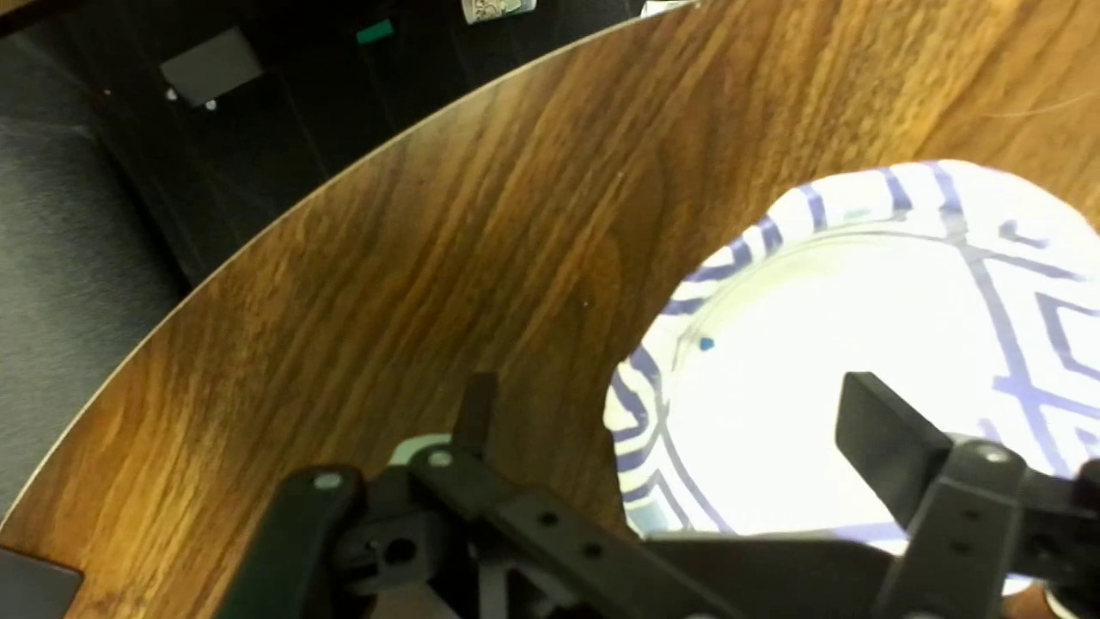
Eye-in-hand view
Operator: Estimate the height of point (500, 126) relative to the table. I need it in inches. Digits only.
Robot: 0.0
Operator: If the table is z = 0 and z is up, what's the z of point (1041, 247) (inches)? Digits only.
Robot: 0.7
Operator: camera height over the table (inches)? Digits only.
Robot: 6.9
